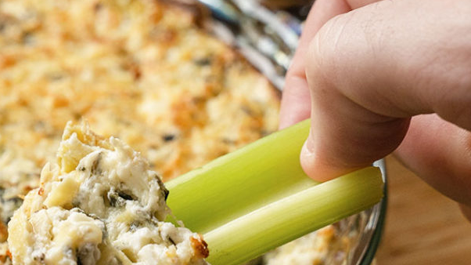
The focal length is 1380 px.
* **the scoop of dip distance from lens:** 297 mm
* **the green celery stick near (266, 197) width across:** 25 mm
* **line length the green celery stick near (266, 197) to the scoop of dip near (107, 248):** 53 mm
